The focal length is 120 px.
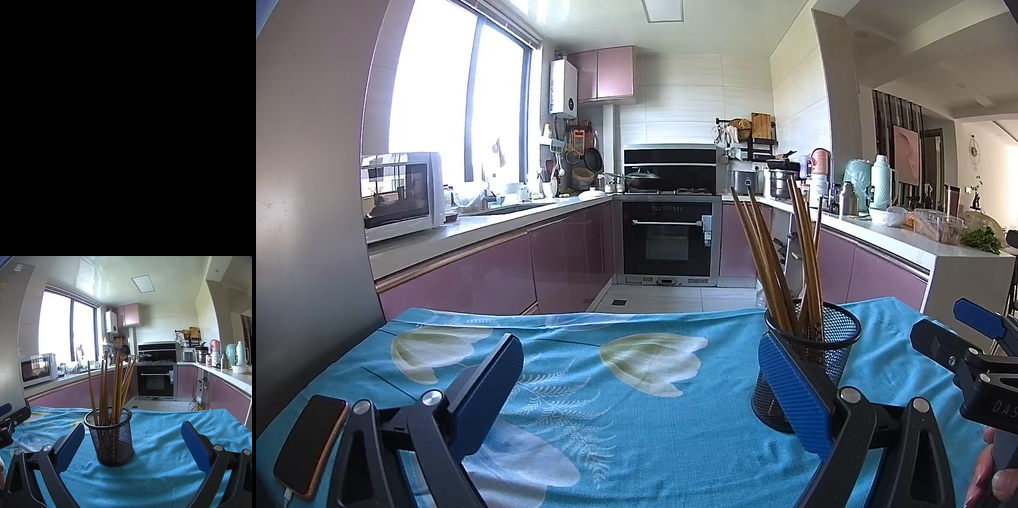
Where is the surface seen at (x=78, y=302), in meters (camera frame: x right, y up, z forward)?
(-0.938, 1.560, 1.813)

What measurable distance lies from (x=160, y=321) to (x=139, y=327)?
0.549 m

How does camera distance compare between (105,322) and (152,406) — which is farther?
(105,322)

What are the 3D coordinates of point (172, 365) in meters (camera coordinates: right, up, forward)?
(0.894, 0.333, 2.177)

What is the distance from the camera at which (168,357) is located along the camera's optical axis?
253.1cm

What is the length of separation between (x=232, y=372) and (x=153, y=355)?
2053 mm

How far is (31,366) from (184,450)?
1124mm

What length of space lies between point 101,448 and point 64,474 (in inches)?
4.04

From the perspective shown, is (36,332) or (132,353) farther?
(132,353)

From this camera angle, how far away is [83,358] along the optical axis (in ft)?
5.707

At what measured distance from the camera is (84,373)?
125.3cm

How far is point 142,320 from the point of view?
273.9 centimetres

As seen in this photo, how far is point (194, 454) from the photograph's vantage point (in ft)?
0.230

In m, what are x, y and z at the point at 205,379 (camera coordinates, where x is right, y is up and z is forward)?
(1.071, 0.057, 1.359)

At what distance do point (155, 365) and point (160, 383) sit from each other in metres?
0.380

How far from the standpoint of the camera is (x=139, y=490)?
4.97 inches

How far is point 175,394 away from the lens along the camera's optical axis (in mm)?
2273

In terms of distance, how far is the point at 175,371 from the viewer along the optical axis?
2.169 metres

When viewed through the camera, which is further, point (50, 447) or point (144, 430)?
point (144, 430)

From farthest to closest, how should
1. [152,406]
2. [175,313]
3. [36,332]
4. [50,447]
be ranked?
[175,313], [152,406], [36,332], [50,447]

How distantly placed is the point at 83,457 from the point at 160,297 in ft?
9.643

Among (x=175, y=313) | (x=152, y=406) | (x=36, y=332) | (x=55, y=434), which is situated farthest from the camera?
(x=175, y=313)

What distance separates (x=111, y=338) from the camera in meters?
2.689
